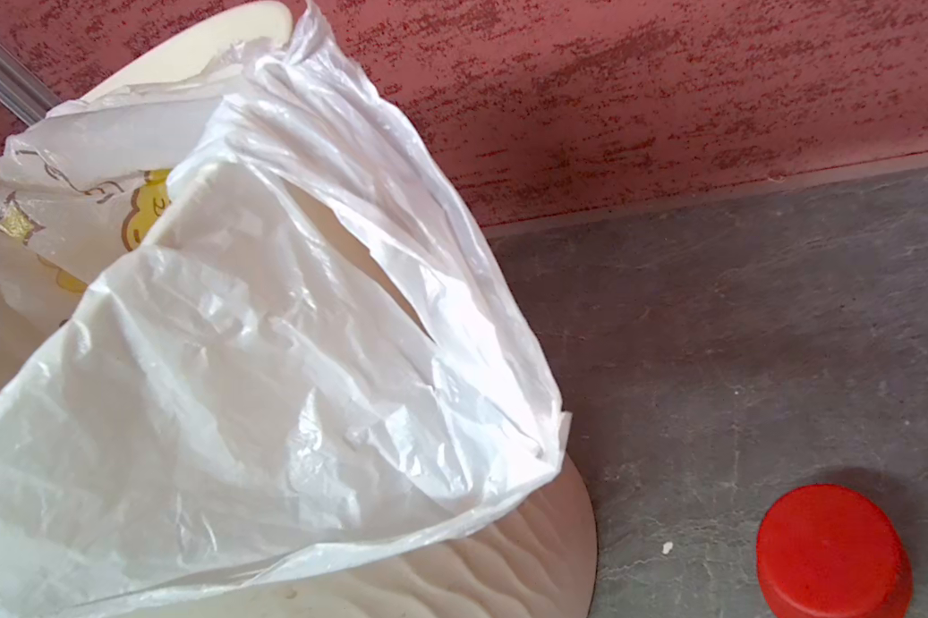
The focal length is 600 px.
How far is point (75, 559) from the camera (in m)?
0.129
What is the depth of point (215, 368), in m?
0.140
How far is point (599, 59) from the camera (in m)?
0.467
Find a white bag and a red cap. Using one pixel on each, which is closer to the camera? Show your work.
White bag: pixel (282, 407), depth ≈ 15.2 cm
Red cap: pixel (830, 556), depth ≈ 28.7 cm
Depths: 15.2 < 28.7
Answer: white bag
